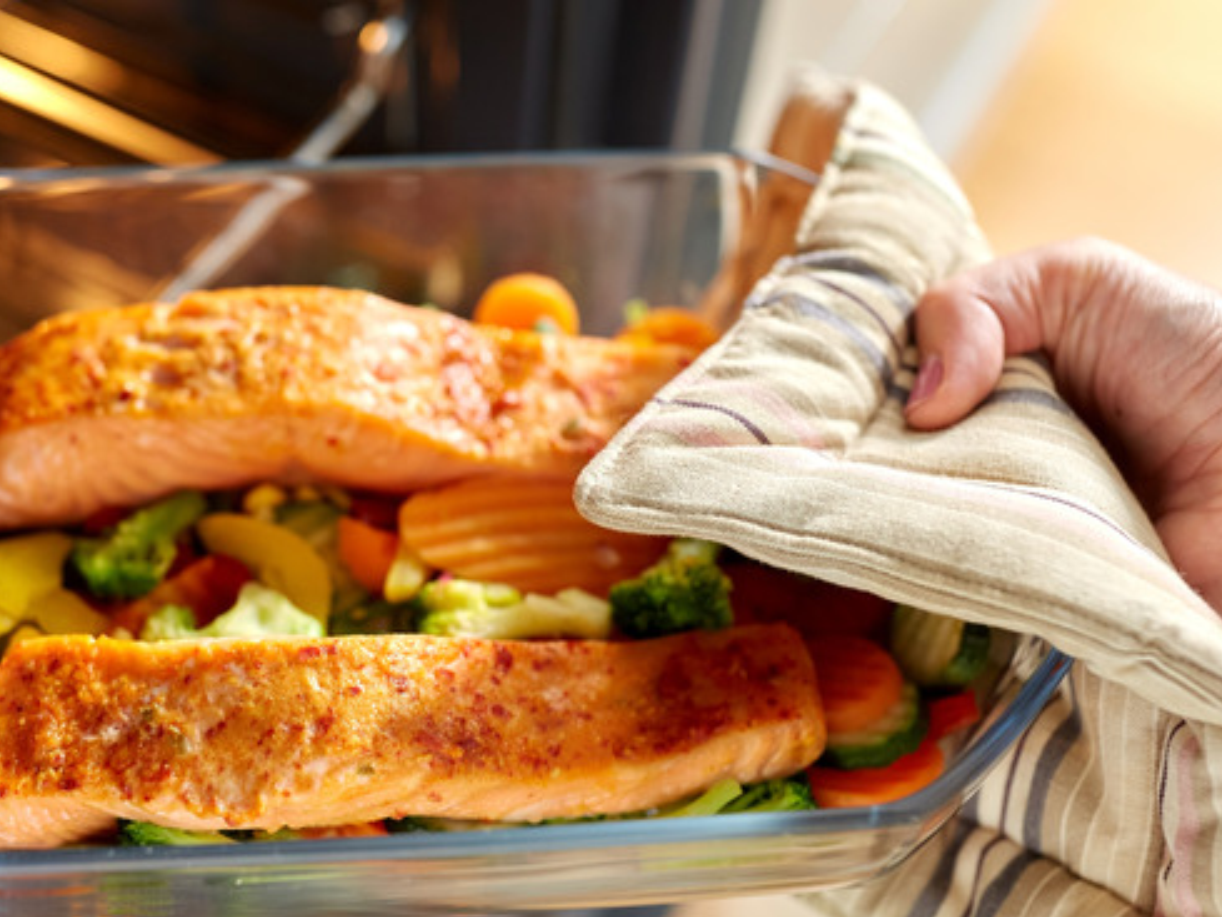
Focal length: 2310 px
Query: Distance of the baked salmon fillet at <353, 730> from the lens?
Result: 449 millimeters.
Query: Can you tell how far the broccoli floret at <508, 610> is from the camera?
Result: 487 millimeters.
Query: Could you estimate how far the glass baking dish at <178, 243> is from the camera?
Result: 574 millimeters.
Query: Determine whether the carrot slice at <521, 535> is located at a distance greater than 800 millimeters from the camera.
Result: No.
